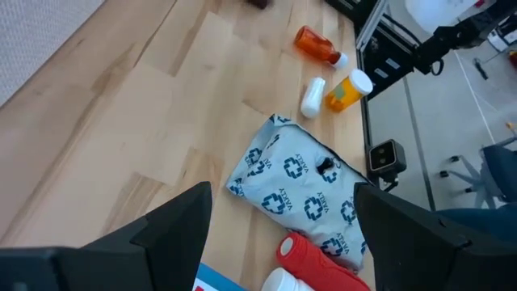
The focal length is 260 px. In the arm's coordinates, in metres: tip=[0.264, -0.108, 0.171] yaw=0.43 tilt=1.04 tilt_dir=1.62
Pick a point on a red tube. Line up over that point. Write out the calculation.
Red tube: pixel (314, 260)
Going straight down, the gripper lands at: (166, 260)
Error right in the image ≈ 0.138 m
Error up in the image ≈ 0.006 m
Image right, in the arm's axes = (cos(yaw), sin(yaw)) = (cos(0.43), sin(0.43)) = (0.909, 0.417)
Image up, in the arm's axes = (-sin(yaw), cos(yaw)) = (-0.417, 0.909)
Move = error right × image right + error up × image up = 0.138 × (0.909, 0.417) + 0.006 × (-0.417, 0.909) = (0.123, 0.063) m
Goal = tip + move = (0.264, -0.108) + (0.123, 0.063) = (0.387, -0.045) m
Length of the move = √(0.123² + 0.063²) = 0.138 m
Already lined up (within 0.02 m)? 0.138 ≥ 0.02, so no
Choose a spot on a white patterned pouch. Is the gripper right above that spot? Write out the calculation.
White patterned pouch: pixel (298, 187)
Going straight down, the gripper lands at: (166, 260)
Error right in the image ≈ 0.121 m
Error up in the image ≈ 0.082 m
Image right, in the arm's axes = (cos(yaw), sin(yaw)) = (cos(0.43), sin(0.43)) = (0.909, 0.417)
Image up, in the arm's axes = (-sin(yaw), cos(yaw)) = (-0.417, 0.909)
Move = error right × image right + error up × image up = 0.121 × (0.909, 0.417) + 0.082 × (-0.417, 0.909) = (0.076, 0.125) m
Goal = tip + move = (0.264, -0.108) + (0.076, 0.125) = (0.340, 0.017) m
Length of the move = √(0.076² + 0.125²) = 0.146 m
Lined up (within 0.02 m)? 0.146 ≥ 0.02, so no
